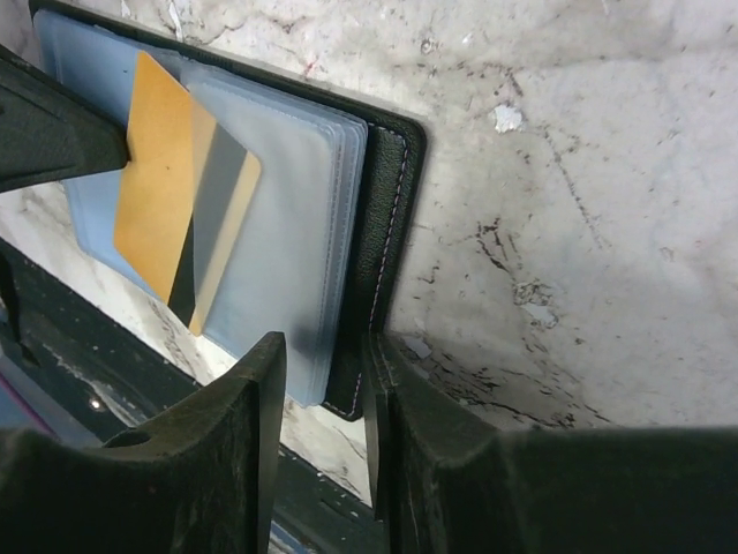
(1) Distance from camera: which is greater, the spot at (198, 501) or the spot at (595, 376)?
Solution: the spot at (595, 376)
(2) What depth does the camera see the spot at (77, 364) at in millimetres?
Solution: about 303 mm
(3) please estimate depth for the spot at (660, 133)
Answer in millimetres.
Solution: about 92 mm
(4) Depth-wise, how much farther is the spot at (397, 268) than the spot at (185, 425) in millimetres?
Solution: about 59 mm
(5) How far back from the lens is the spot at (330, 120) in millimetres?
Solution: about 120 mm
